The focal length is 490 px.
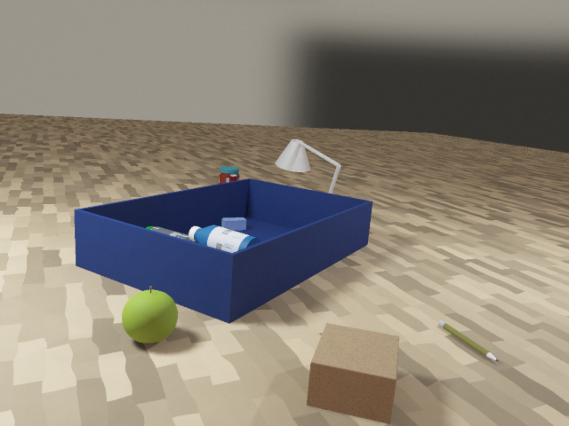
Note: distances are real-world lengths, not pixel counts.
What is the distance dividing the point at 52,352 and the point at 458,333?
24.74 inches

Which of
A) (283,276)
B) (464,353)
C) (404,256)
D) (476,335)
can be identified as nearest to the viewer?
(464,353)

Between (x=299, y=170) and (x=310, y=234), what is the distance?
2.180ft

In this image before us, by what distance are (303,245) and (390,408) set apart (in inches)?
17.53

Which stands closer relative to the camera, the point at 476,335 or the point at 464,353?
the point at 464,353

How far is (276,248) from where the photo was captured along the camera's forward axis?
891mm

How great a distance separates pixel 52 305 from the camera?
2.687 feet

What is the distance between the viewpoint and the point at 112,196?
1.630 meters

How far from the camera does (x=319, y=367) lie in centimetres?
59.0

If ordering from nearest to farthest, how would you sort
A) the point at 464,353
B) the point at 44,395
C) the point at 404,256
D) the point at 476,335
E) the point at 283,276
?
the point at 44,395 < the point at 464,353 < the point at 476,335 < the point at 283,276 < the point at 404,256

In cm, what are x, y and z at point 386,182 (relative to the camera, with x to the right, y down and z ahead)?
(49.2, -14.8, 235.0)

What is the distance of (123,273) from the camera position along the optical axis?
0.925 metres

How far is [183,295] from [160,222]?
370 millimetres

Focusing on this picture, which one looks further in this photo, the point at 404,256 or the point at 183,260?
the point at 404,256

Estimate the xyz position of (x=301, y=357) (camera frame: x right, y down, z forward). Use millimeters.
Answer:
(26, 213, 718)

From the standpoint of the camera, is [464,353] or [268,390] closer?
[268,390]

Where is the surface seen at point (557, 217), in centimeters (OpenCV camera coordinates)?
(103.3, 1.8, 183.5)

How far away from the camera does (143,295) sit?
2.330ft

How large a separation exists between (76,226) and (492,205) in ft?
5.294

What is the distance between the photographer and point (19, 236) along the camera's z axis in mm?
1156

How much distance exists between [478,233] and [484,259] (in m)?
0.275

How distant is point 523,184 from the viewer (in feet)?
8.656

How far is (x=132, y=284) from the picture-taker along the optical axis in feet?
3.004
